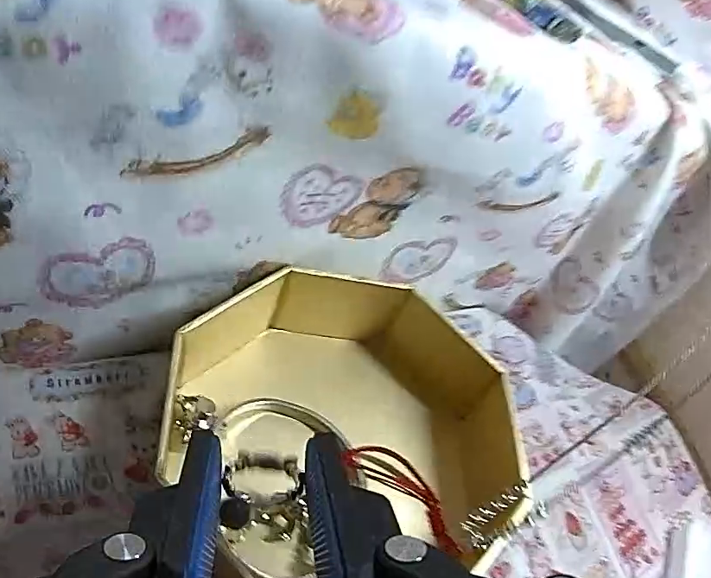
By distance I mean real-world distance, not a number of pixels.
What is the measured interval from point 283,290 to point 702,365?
0.992 feet

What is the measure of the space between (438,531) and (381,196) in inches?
4.83

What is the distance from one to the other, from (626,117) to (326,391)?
171mm

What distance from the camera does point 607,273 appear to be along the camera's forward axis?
0.889 ft

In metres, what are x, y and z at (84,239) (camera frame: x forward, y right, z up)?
(0.134, -0.075, 0.014)

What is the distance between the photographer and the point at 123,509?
0.497 feet

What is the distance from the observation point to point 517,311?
1.034ft

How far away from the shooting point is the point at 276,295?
0.196 meters

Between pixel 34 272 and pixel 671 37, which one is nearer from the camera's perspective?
pixel 34 272

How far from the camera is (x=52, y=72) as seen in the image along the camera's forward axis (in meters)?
0.093

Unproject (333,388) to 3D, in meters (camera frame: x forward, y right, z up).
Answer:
(0.209, -0.008, -0.039)

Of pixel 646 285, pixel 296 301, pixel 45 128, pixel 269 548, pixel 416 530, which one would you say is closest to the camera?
pixel 45 128

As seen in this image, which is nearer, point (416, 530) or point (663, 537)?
point (416, 530)

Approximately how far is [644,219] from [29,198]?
269 mm

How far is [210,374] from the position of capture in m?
0.193

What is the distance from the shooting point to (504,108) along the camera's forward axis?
0.520 feet

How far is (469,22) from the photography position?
14.2 centimetres
